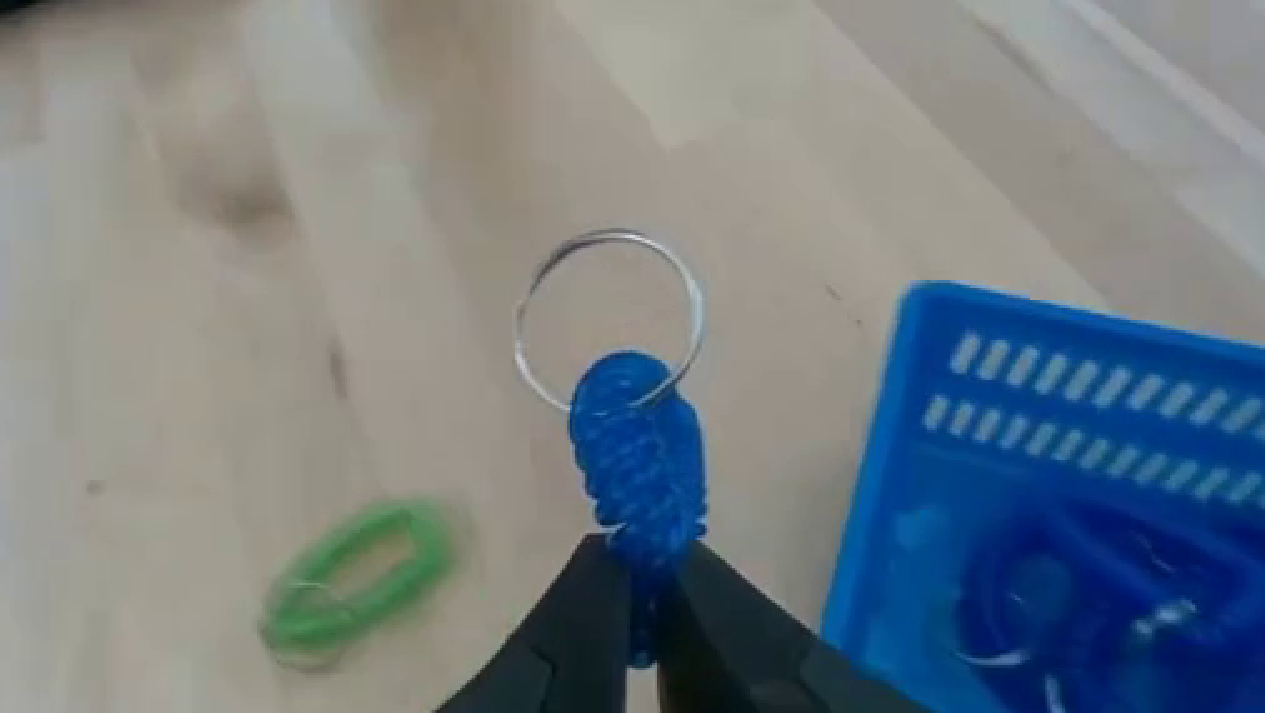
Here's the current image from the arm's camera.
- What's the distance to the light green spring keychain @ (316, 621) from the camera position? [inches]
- 9 inches
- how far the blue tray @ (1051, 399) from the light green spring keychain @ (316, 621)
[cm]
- 21 centimetres
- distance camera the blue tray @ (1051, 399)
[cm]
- 21 centimetres
